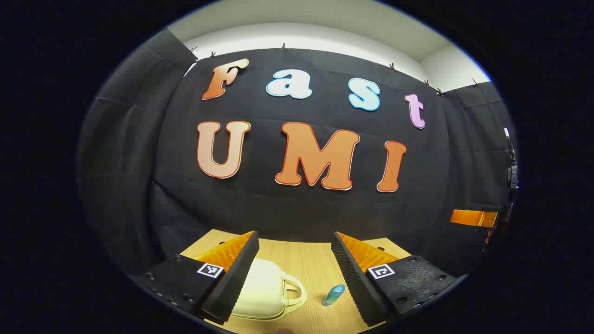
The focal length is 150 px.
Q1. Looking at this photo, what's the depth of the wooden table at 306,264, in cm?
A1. 59.7 cm

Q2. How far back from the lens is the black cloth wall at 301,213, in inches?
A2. 28.7 in

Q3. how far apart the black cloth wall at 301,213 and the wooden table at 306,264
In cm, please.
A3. 31.2 cm

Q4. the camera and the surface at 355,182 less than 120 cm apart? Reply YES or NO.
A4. YES

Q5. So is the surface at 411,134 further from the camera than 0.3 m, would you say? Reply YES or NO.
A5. YES

